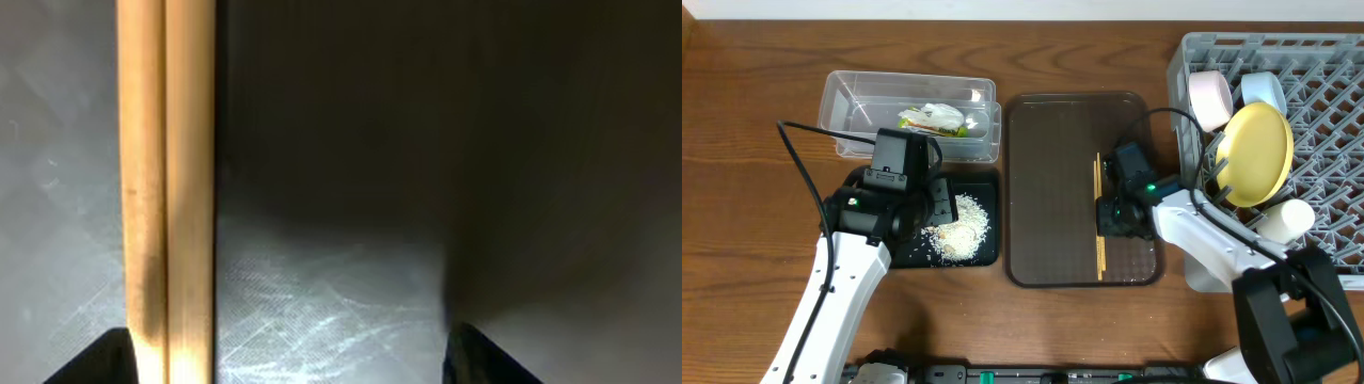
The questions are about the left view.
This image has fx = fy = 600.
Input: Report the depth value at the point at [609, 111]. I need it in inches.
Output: 3.7 in
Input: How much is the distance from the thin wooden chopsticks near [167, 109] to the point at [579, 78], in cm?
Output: 6.3 cm
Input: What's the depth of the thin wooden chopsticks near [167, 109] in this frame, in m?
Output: 0.093 m
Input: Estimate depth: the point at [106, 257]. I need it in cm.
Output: 10.4 cm
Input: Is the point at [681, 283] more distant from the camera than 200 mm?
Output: no
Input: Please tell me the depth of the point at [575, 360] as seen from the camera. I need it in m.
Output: 0.109 m
